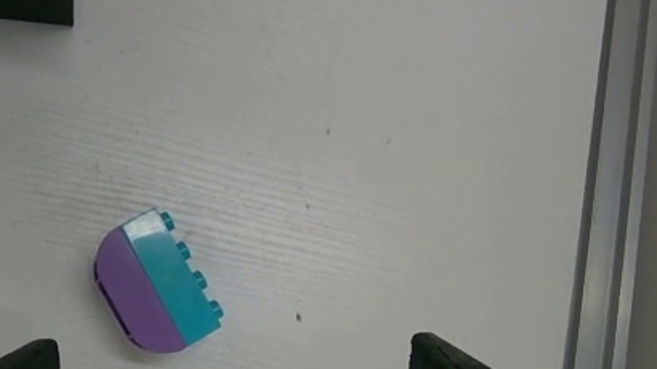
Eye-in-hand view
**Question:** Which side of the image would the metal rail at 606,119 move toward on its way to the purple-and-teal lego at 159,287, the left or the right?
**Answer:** left

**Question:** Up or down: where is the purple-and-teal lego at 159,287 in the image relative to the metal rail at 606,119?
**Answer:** down

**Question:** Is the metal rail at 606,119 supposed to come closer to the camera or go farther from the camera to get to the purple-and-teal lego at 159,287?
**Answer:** closer

